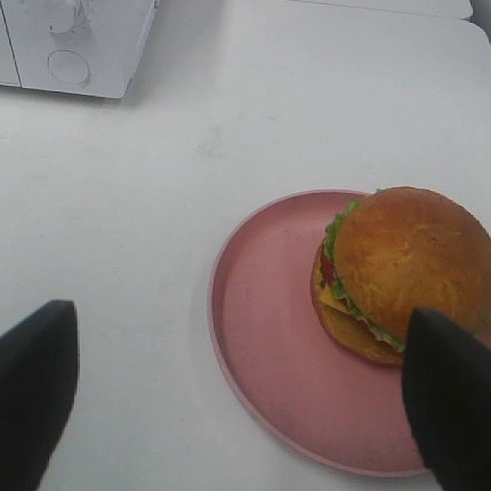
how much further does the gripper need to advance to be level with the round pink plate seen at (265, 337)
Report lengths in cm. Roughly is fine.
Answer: Looks like 22 centimetres.
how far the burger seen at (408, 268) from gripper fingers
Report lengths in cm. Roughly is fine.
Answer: It measures 22 centimetres.
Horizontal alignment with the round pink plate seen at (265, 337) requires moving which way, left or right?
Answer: For the round pink plate seen at (265, 337), it's right.
